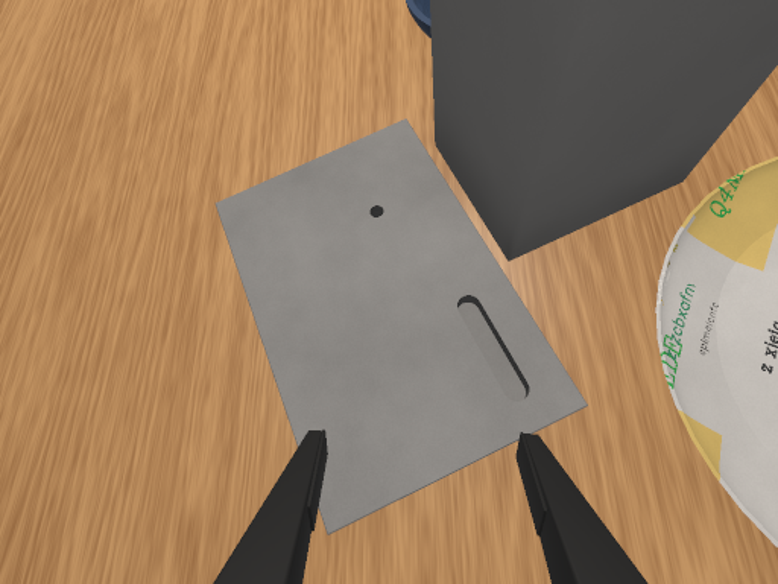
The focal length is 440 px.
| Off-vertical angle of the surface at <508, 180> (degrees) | 0 degrees |
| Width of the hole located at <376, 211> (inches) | 0.3 inches |
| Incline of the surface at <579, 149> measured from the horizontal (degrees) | 90 degrees |
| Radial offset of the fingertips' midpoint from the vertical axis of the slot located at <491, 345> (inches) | 2.0 inches |
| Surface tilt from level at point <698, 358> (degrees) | 18 degrees |
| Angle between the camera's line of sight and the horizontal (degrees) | 67 degrees |
